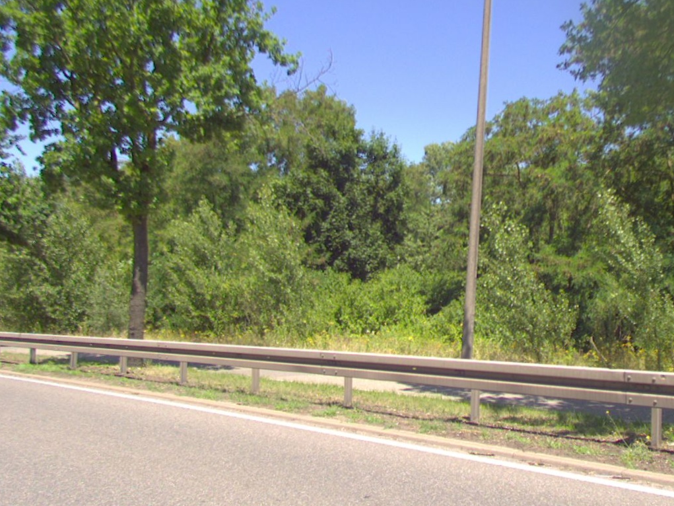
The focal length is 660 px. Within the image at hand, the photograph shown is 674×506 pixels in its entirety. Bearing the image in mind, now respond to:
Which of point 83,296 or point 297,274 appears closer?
point 297,274

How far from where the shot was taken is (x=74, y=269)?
1205 inches

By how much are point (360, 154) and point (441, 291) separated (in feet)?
30.6

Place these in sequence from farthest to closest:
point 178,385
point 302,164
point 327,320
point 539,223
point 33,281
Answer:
point 302,164
point 33,281
point 327,320
point 539,223
point 178,385

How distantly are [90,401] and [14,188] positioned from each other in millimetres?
16771

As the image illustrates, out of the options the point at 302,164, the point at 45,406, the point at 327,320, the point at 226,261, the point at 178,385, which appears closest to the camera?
the point at 45,406

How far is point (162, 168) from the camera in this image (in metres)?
13.6

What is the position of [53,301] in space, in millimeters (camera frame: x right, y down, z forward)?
(-11708, 1999, 28820)

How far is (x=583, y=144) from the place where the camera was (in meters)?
20.2

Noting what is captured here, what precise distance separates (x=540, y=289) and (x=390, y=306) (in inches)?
327

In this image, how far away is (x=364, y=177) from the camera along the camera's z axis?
3301 cm

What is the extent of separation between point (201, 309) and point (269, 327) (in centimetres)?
550

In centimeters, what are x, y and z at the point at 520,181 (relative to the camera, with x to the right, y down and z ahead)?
(691, -262, 2434)

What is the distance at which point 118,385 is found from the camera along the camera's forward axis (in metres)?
11.4

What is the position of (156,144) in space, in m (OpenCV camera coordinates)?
(-3.75, -2.18, 14.44)

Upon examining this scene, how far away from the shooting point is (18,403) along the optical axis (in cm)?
1008

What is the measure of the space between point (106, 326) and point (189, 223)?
642cm

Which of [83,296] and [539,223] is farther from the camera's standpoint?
[83,296]

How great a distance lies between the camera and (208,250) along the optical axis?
2548cm

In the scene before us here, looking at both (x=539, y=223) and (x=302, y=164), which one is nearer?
(x=539, y=223)

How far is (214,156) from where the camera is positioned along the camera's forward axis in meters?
30.5

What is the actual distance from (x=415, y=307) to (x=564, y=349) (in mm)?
9315

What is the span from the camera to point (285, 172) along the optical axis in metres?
36.5
